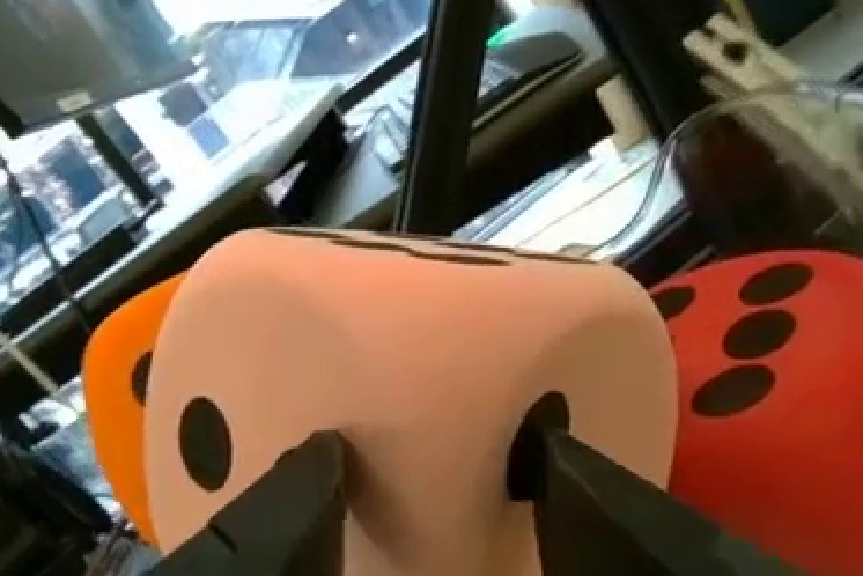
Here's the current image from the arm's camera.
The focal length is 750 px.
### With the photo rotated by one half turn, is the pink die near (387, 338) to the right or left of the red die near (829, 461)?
Right.

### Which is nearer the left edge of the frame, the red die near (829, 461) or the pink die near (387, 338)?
The pink die.

